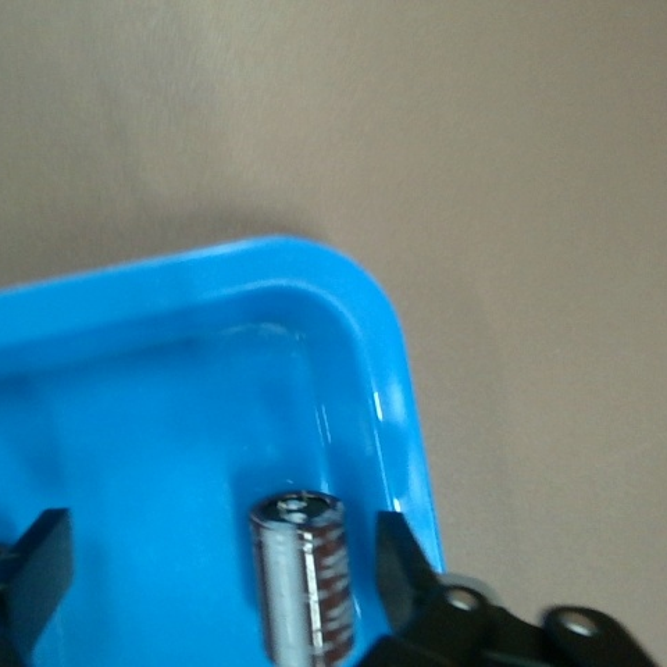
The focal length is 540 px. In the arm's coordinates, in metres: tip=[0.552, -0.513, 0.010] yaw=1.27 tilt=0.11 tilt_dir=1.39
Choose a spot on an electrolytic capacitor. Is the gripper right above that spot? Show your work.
Electrolytic capacitor: at (298, 527)
Going straight down, the gripper lands at: (221, 524)
Gap right in the image ~ 0.022 m
Gap up in the image ~ 0.008 m
Image right, in the arm's axes = (cos(yaw), sin(yaw)) = (cos(1.27), sin(1.27)) = (0.296, 0.955)
Image up, in the arm's axes = (-sin(yaw), cos(yaw)) = (-0.955, 0.296)
Move = gap right * image right + gap up * image up = 0.022 * (0.296, 0.955) + 0.008 * (-0.955, 0.296) = (-0.001, 0.023) m
Goal = tip + move = (0.552, -0.513) + (-0.001, 0.023) = (0.551, -0.490) m
Distance to move = sqrt((-0.001)**2 + 0.023**2) = 0.023 m
Lined up (within 0.02 m)? 0.023 >= 0.02, so no
